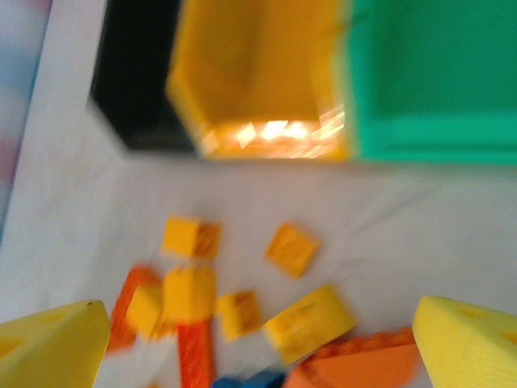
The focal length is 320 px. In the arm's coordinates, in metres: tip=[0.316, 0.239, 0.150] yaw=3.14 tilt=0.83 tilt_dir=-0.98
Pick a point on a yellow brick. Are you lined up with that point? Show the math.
Yellow brick: at (318, 318)
Going straight down, the gripper lands at: (370, 283)
Error right in the image ≈ -0.030 m
Error up in the image ≈ -0.022 m
Image right, in the arm's axes = (cos(yaw), sin(yaw)) = (cos(3.14), sin(3.14)) = (-1.000, 0.002)
Image up, in the arm's axes = (-sin(yaw), cos(yaw)) = (-0.002, -1.000)
Move = error right * image right + error up * image up = -0.030 * (-1.000, 0.002) + (-0.022) * (-0.002, -1.000) = (0.030, 0.022) m
New position = tip + move = (0.316, 0.239) + (0.030, 0.022) = (0.346, 0.261) m
Distance to move = sqrt(0.030^2 + 0.022^2) = 0.037 m
Lined up (within 0.02 m)? 0.037 >= 0.02, so no
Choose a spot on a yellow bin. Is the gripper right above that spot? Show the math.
Yellow bin: at (252, 90)
Going straight down, the gripper lands at: (370, 283)
Error right in the image ≈ -0.084 m
Error up in the image ≈ 0.161 m
Image right, in the arm's axes = (cos(yaw), sin(yaw)) = (cos(3.14), sin(3.14)) = (-1.000, 0.002)
Image up, in the arm's axes = (-sin(yaw), cos(yaw)) = (-0.002, -1.000)
Move = error right * image right + error up * image up = -0.084 * (-1.000, 0.002) + 0.161 * (-0.002, -1.000) = (0.084, -0.161) m
New position = tip + move = (0.316, 0.239) + (0.084, -0.161) = (0.400, 0.078) m
Distance to move = sqrt(0.084^2 + (-0.161)^2) = 0.182 m
Lined up (within 0.02 m)? 0.182 >= 0.02, so no
